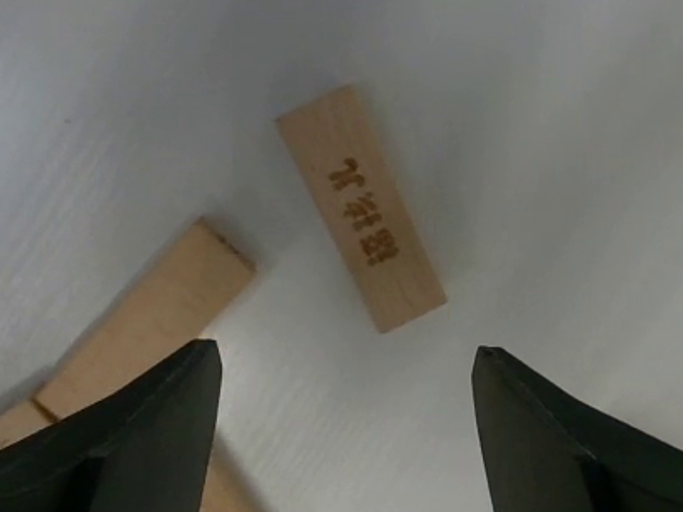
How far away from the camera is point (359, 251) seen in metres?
0.202

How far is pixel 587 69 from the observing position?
0.694 feet

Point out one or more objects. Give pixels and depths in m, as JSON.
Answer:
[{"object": "plain block", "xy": [147, 315], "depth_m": 0.198}, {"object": "stamped block", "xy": [360, 208], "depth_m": 0.200}]

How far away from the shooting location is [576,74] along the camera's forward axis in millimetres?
212

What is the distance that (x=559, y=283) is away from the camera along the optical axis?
0.737ft

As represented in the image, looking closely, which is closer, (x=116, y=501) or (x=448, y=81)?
(x=116, y=501)

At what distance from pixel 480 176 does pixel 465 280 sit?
0.114 feet

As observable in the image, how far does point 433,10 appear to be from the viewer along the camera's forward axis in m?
0.203

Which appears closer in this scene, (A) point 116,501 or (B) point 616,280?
(A) point 116,501

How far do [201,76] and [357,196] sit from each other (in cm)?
5.9

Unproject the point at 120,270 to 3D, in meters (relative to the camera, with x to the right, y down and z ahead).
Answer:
(-0.069, 0.005, 0.208)

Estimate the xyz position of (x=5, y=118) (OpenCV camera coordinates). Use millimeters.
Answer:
(-99, -40, 196)

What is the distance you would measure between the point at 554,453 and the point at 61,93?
0.558 ft

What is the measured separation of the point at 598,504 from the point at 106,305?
0.168 meters

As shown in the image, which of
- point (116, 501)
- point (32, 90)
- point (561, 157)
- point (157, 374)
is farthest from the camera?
point (561, 157)

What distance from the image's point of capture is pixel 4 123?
19.6 centimetres

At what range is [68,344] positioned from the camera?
21.0 cm

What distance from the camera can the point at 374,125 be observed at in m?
0.208
